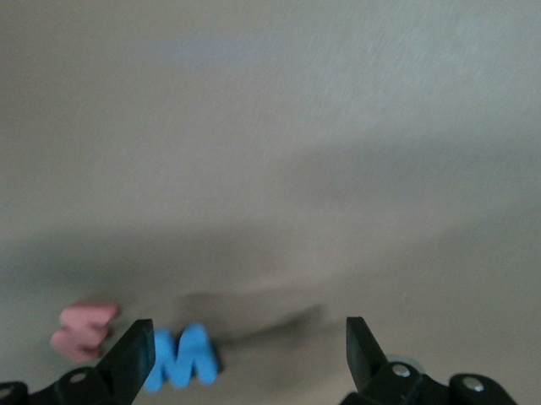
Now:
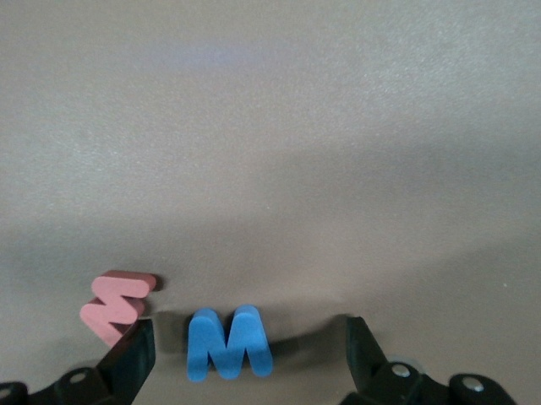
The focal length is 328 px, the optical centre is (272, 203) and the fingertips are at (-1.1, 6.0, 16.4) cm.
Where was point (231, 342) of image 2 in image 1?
[180, 356]
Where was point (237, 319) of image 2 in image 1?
[185, 336]
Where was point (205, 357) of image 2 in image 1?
[159, 371]
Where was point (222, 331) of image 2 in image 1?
[173, 348]
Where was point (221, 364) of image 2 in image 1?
[173, 375]
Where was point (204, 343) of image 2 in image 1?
[159, 359]
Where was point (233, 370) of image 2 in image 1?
[183, 381]
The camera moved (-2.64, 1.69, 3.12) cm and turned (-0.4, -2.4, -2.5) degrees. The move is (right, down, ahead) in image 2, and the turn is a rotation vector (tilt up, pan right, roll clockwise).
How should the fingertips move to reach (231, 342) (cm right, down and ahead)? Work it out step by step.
In image 1: (180, 356)
Lens distortion: small
Corrected for the turn = (180, 356) rotated by (0.4, 2.4, 2.5) degrees = (189, 348)
Disparity in x = 189 - 231 = -42 px
Pixels from centre = 189 - 272 = -83 px
Depth = (focal length * move right - pixels from centre * move ahead) / disparity = (328 * (-2.64) - (-83) * 3.12) / (-42) = (-865.92 - (-258.96)) / (-42) = -606.96 / (-42) = 14.5 cm
Right of the camera = (x - centre x) * depth / focal length = (231 - 272) * 14.5 / 328 = -1.8 cm
Down from the camera = (y - centre y) * depth / focal length = (342 - 203) * 14.5 / 328 = 6.1 cm
Offset = (right, down, depth) - fingertips = (-1.8, 6.1, 14.5) - (-1.1, 6.0, 16.4) = (-0.7, 0.1, -1.9) cm
Between the fingers? yes
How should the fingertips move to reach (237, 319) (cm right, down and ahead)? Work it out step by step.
In image 1: (185, 336)
Lens distortion: small
Corrected for the turn = (185, 336) rotated by (0.4, 2.4, 2.5) degrees = (194, 328)
Disparity in x = 194 - 237 = -43 px
Pixels from centre = 194 - 272 = -78 px
Depth = (focal length * move right - pixels from centre * move ahead) / disparity = (328 * (-2.64) - (-78) * 3.12) / (-43) = (-865.92 - (-243.36)) / (-43) = -622.56 / (-43) = 14.5 cm
Right of the camera = (x - centre x) * depth / focal length = (237 - 272) * 14.5 / 328 = -1.5 cm
Down from the camera = (y - centre y) * depth / focal length = (319 - 203) * 14.5 / 328 = 5.1 cm
Offset = (right, down, depth) - fingertips = (-1.5, 5.1, 14.5) - (-1.1, 6.0, 16.4) = (-0.4, -0.9, -1.9) cm
Between the fingers? maybe
